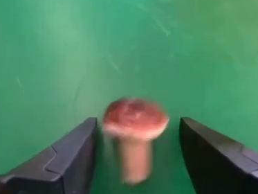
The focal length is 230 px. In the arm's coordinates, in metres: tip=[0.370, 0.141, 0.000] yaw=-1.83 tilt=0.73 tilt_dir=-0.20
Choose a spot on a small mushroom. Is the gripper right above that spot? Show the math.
Small mushroom: pixel (134, 134)
Where the gripper would land: (144, 131)
Offset right in the picture ~ -0.004 m
Offset up in the picture ~ -0.003 m
Picture right, in the arm's axes = (cos(yaw), sin(yaw)) = (cos(-1.83), sin(-1.83)) = (-0.256, -0.967)
Picture up, in the arm's axes = (-sin(yaw), cos(yaw)) = (0.967, -0.256)
Move = offset right * picture right + offset up * picture up = -0.004 * (-0.256, -0.967) + (-0.003) * (0.967, -0.256) = (-0.002, 0.005) m
New position = tip + move = (0.370, 0.141) + (-0.002, 0.005) = (0.368, 0.146) m
Distance to move = sqrt((-0.002)**2 + 0.005**2) = 0.005 m
Lined up (within 0.02 m)? 0.005 < 0.02, so yes
